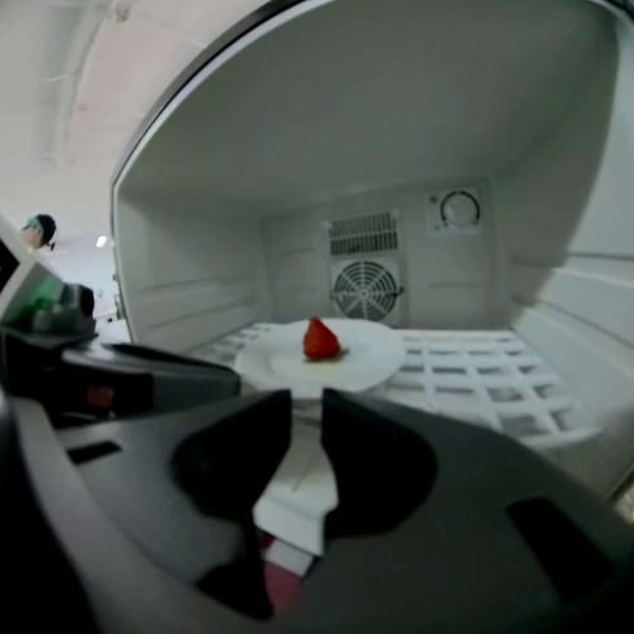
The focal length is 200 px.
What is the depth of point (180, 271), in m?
0.208
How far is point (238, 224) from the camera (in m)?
0.282
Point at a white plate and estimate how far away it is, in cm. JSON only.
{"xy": [271, 362], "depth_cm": 17.0}
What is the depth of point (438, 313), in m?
0.212
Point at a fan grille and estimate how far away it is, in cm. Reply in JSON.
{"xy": [365, 285], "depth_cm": 24.2}
